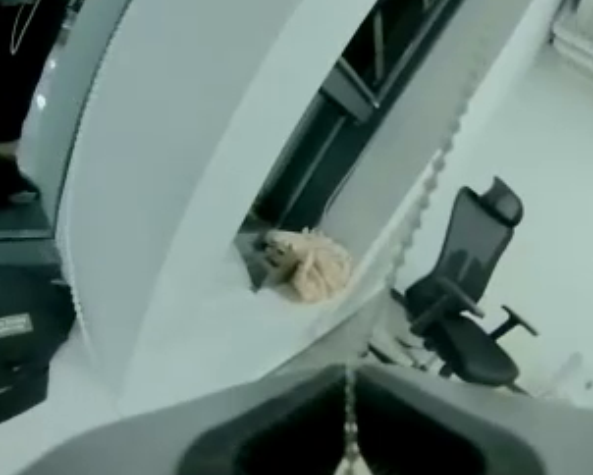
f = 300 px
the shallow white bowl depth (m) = no shallow white bowl visible
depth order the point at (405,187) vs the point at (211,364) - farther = point at (405,187)
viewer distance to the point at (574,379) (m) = 1.70
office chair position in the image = (476,281)
